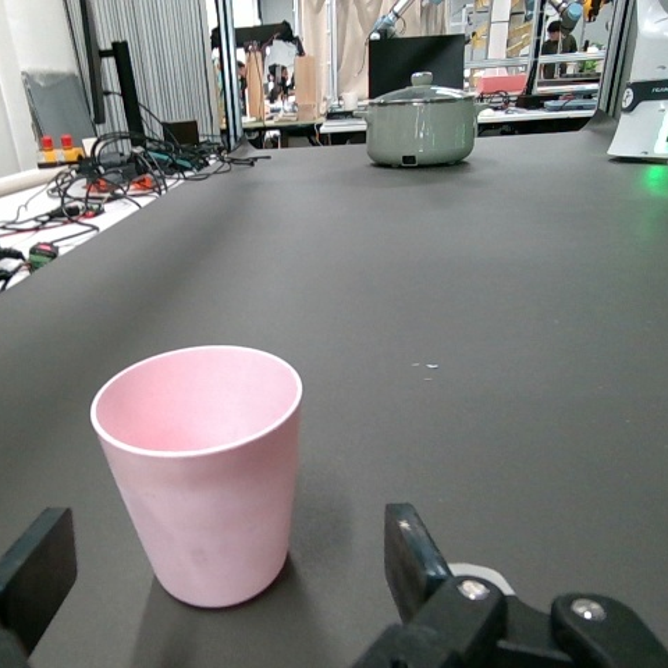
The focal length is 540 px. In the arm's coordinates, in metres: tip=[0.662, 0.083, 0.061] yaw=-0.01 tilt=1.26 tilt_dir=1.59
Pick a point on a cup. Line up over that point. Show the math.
Cup: at (199, 472)
Spot straight below the gripper: (253, 666)
Gap right in the picture ≈ -0.009 m
Gap up in the picture ≈ 0.011 m
Picture right, in the arm's axes = (cos(yaw), sin(yaw)) = (cos(-0.01), sin(-0.01)) = (1.000, -0.010)
Picture up, in the arm's axes = (-sin(yaw), cos(yaw)) = (0.010, 1.000)
Move = gap right × picture right + gap up × picture up = -0.009 × (1.000, -0.010) + 0.011 × (0.010, 1.000) = (-0.009, 0.011) m
New position = tip + move = (0.662, 0.083) + (-0.009, 0.011) = (0.653, 0.094) m
Distance to move = √((-0.009)² + 0.011²) = 0.014 m
Lined up before moving (within 0.02 m)? 0.014 < 0.02, so yes
